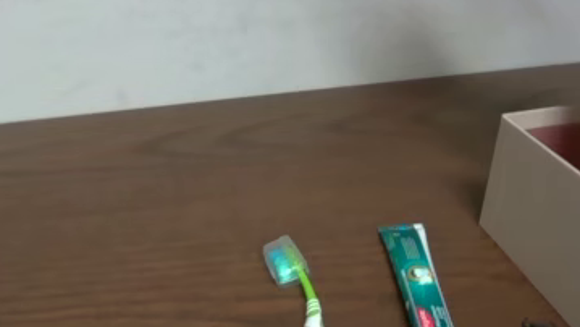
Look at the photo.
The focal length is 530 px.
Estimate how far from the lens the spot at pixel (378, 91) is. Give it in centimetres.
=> 63.8
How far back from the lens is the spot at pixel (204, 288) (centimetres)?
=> 35.4
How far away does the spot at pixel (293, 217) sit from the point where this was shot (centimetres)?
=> 42.3
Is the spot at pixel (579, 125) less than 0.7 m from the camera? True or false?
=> True
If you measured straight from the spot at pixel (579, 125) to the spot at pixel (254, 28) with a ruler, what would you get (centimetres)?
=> 35.0
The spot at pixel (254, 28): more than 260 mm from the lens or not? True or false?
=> True
